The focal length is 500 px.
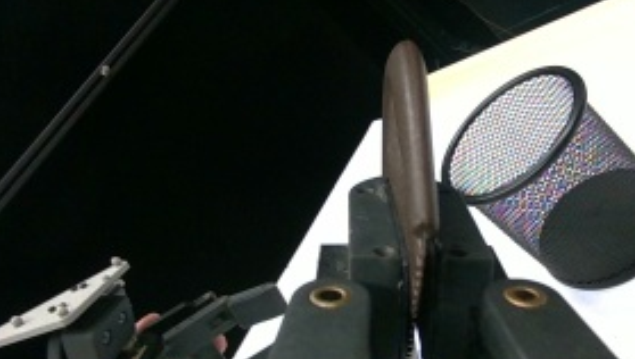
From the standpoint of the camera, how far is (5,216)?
1.12 m

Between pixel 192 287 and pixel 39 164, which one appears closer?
pixel 39 164

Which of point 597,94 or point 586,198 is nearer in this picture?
point 586,198

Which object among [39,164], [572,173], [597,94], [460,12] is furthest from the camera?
[460,12]

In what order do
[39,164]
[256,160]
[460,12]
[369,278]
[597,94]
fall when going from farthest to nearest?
[460,12], [256,160], [39,164], [597,94], [369,278]

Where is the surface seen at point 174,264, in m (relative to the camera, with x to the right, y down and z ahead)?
(-0.358, 0.216, 1.278)

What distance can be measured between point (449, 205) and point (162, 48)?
130.7 centimetres

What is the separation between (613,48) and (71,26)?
1.17m

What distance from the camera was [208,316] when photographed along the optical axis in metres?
0.33

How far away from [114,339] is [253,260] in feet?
3.52

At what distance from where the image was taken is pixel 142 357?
12.62 inches

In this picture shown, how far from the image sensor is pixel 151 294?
4.092ft

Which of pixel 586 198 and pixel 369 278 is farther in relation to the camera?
pixel 586 198

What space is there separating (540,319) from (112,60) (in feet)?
4.27

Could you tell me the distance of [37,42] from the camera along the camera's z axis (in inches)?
45.69

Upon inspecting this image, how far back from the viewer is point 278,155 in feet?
4.72

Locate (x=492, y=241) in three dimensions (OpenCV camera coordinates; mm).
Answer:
(131, 47, 359)

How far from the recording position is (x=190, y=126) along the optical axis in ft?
4.32

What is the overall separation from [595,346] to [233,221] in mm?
1329

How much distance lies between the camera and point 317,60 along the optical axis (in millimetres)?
1521

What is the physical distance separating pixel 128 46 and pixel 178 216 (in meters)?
0.43

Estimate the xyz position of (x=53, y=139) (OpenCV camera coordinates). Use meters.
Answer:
(-0.586, -0.088, 1.155)

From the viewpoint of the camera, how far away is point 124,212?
123.0 centimetres
